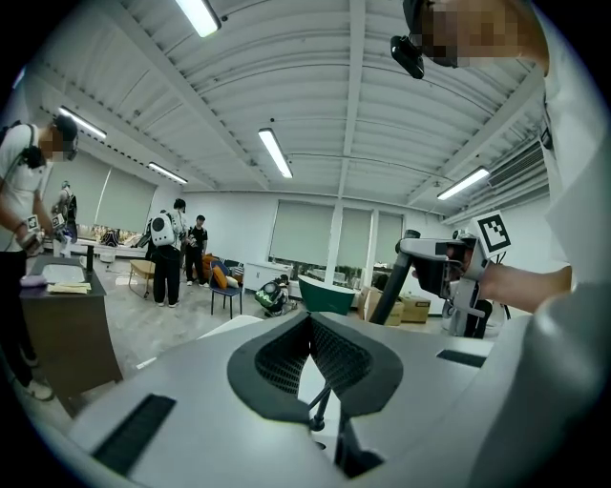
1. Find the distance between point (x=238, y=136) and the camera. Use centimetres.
197.7 cm
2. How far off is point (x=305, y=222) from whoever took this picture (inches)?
147.4 in
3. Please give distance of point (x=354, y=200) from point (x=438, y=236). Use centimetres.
248.0 cm
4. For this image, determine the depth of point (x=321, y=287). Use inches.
104.4 in
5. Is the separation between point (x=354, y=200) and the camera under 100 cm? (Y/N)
N
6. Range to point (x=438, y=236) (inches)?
118.9 in
